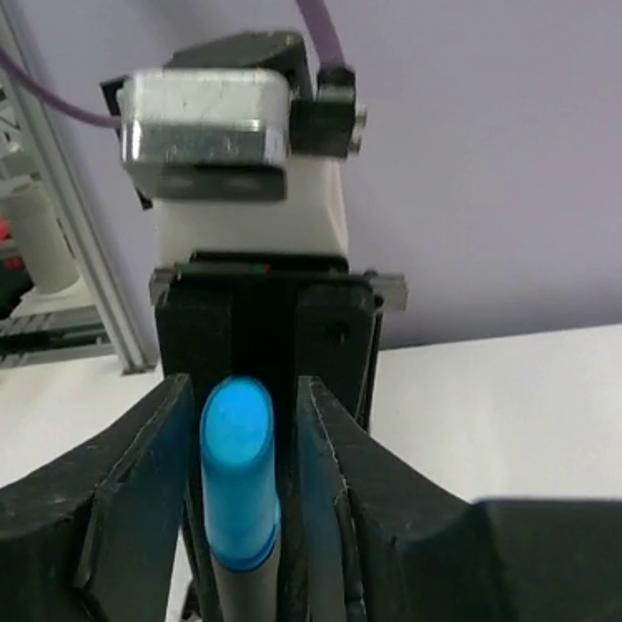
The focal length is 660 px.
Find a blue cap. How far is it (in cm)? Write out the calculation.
Pixel: (236, 419)
Opposite edges: (204, 476), (273, 471)
Span in pixels = √((273 - 204)² + (476 - 471)²) = 69 px
Physical span ≈ 1.5 cm
Depth = focal length × physical span / span in pixels = 660 × 1.5 / 69 = 14.3 cm
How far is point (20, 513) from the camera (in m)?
0.071
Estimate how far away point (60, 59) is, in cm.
71.5
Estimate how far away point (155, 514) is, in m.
0.099
